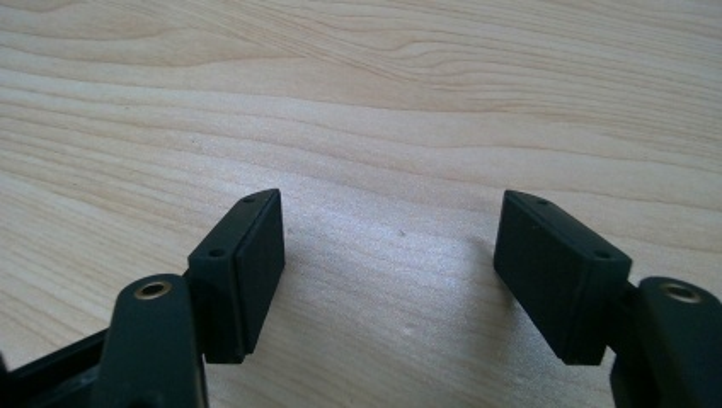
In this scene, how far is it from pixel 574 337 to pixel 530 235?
2.1 cm

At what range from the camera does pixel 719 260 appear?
0.364 feet

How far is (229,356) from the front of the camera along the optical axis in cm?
6.9

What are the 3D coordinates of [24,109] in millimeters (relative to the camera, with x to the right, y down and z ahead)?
(-123, -34, 135)

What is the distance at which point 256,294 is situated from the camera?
0.07m

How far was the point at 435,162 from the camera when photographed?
0.13 metres

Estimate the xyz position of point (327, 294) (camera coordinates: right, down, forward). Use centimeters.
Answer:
(-0.9, 2.6, 10.4)

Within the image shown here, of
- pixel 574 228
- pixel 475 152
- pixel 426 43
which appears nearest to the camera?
pixel 574 228

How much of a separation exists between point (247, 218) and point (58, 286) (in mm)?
70

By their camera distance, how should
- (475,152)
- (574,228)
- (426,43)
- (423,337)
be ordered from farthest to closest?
1. (426,43)
2. (475,152)
3. (423,337)
4. (574,228)

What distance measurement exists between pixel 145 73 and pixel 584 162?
0.547 feet

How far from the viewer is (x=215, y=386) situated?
0.303 ft

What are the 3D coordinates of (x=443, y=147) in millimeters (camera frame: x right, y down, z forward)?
(29, -20, 129)

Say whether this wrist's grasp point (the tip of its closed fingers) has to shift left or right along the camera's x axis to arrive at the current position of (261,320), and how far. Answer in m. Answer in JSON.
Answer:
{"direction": "left", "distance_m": 0.029}

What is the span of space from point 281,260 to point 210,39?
0.346ft

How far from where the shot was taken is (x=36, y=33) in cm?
15.5

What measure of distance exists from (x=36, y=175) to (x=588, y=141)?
189 millimetres

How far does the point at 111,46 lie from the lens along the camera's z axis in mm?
151

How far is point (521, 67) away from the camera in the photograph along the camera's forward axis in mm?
149

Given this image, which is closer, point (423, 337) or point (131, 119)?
point (423, 337)

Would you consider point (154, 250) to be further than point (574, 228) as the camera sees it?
Yes

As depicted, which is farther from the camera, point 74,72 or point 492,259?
point 74,72

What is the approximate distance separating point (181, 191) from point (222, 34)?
0.250 feet

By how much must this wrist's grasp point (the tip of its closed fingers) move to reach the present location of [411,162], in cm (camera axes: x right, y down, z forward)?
(0.8, -2.1, 1.3)

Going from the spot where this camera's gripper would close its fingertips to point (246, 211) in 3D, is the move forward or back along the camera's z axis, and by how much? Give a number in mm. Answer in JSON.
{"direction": "back", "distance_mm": 31}

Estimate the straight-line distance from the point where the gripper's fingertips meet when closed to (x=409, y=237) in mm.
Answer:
7

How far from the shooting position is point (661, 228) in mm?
116
